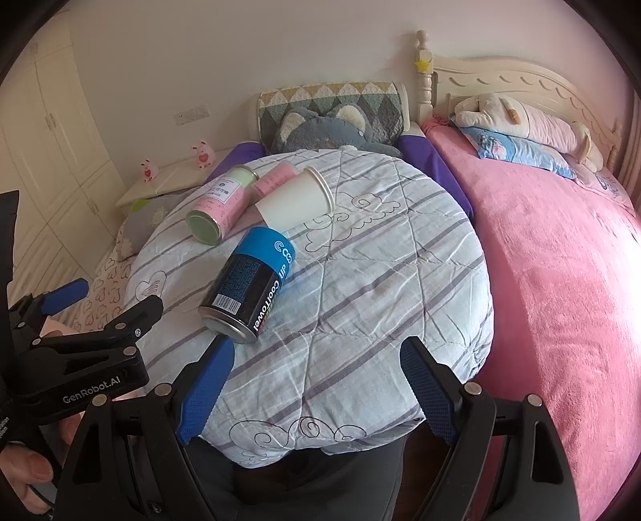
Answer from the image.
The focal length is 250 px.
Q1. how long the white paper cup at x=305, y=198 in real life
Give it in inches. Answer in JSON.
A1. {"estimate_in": 3.7}

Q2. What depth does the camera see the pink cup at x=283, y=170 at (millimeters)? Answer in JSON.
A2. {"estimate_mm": 353}

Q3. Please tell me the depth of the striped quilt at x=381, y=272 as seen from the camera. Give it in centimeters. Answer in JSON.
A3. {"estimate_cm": 27.2}

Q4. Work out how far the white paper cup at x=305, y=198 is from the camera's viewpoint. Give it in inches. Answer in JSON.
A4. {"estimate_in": 12.2}

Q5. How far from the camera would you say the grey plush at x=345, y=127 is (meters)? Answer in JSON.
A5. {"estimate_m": 0.868}

